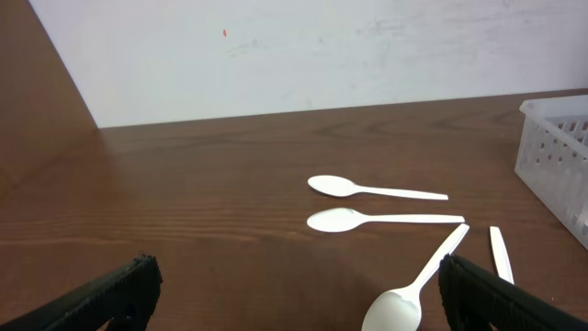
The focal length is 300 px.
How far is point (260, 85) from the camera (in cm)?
58.2
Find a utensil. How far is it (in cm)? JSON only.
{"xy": [392, 315], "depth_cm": 24.0}
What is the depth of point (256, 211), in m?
0.373
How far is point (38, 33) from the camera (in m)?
0.551
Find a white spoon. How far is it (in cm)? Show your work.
Position in the image: (337, 220)
Edges: (307, 220), (464, 220)
Size in pixels = 464 - 307 = 157 px
True size ~ 17.0 cm
Distance from the camera = focal length * true size / size in pixels = 300 * 17.0 / 157 = 32.5 cm
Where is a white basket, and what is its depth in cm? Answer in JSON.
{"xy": [552, 160], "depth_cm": 29.7}
